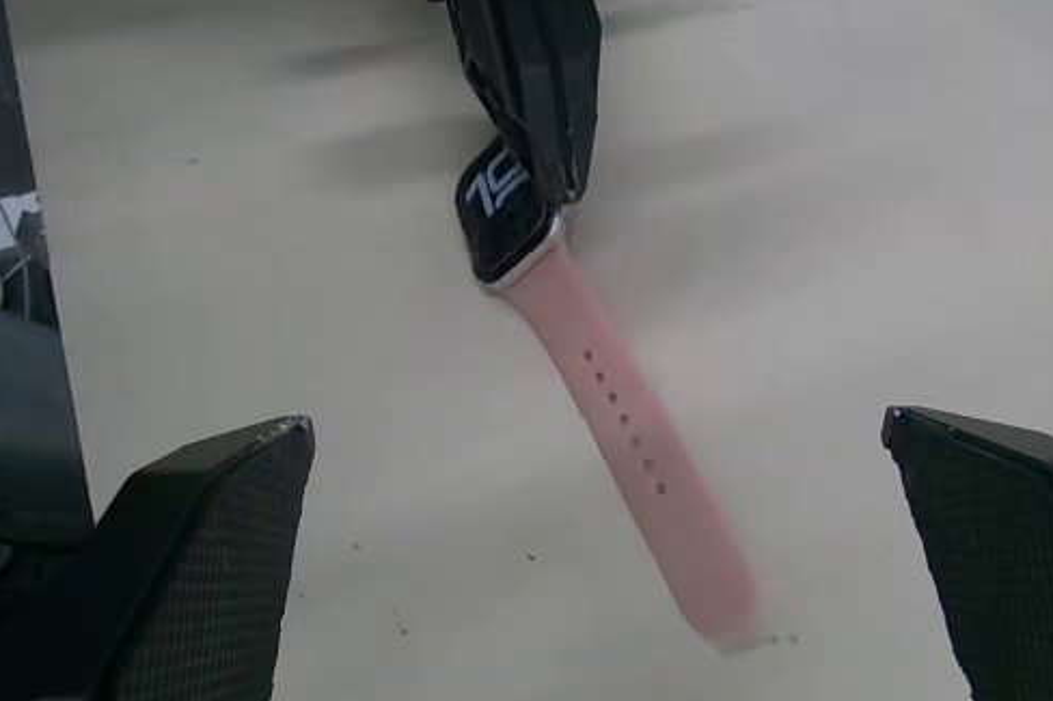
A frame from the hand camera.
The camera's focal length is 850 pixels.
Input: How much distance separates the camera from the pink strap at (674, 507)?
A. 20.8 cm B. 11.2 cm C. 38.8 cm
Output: A
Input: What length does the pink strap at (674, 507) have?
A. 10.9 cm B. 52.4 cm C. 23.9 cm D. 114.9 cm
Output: A
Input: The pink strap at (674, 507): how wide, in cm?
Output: 1.9 cm.
